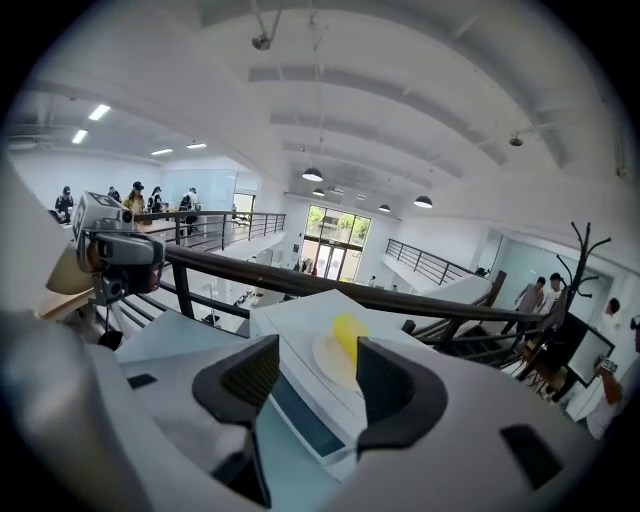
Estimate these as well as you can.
Find the distance between the spot at pixel (433, 329) and the camera. Report lengths in m. 2.3 m
what is distance of the spot at pixel (367, 172) to the camera
Report lengths in m. 4.9 m
Compute the depth of the spot at pixel (201, 300) in camera coordinates. Report lengths in m. 0.6 m
Calculate the distance from the spot at pixel (433, 329) to the spot at pixel (367, 172). Report lengths in m. 5.3 m
Range to the spot at pixel (381, 252) (m)? 7.6 m
